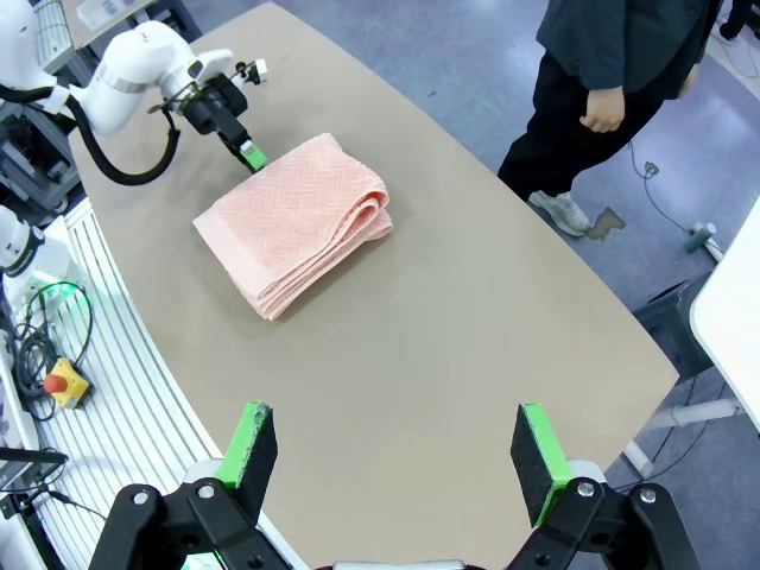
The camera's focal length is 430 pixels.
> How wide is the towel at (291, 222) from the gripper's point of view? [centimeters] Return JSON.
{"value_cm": 24.6}
